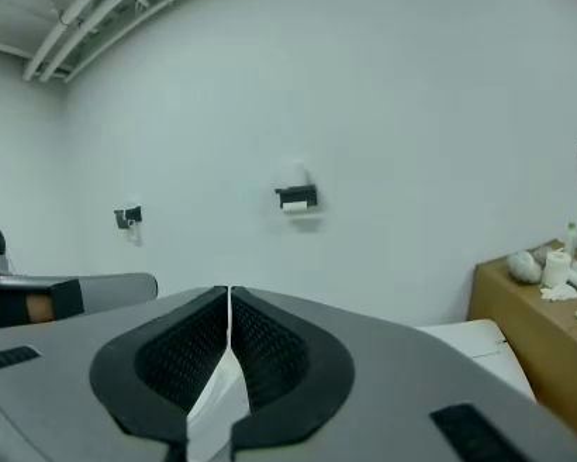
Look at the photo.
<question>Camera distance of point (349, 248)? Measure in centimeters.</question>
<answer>~98.5 cm</answer>
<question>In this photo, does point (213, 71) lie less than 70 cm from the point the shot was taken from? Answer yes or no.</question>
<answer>no</answer>
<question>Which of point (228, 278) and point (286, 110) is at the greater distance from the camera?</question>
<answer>point (228, 278)</answer>
